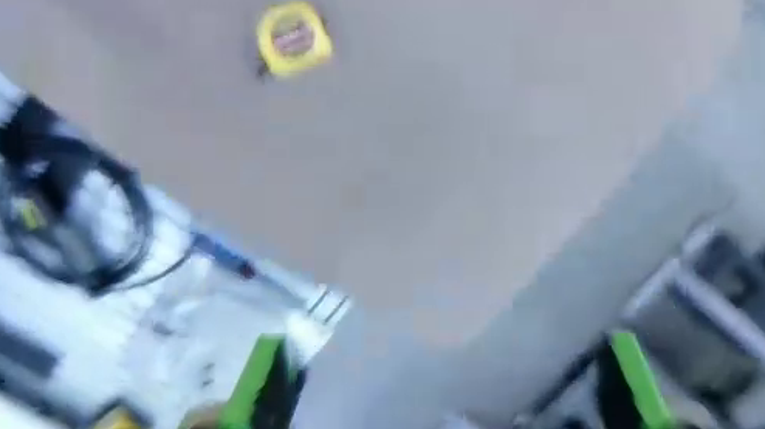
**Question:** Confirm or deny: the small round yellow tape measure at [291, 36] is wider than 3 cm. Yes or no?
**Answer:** Yes.

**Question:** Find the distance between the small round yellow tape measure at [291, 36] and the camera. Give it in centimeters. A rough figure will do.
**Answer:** Approximately 48 cm.

